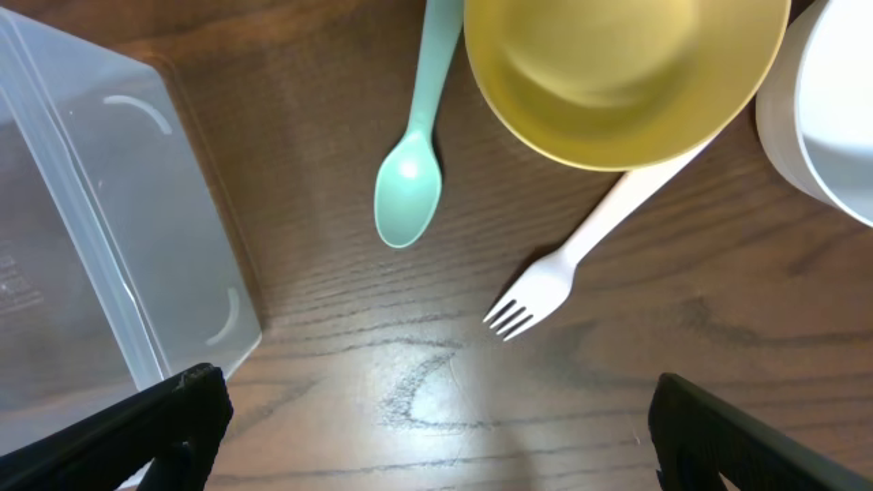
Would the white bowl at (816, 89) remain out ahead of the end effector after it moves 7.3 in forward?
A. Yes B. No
B
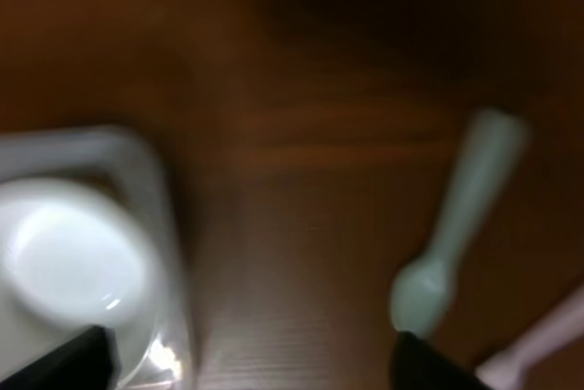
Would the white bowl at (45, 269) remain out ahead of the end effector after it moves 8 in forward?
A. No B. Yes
A
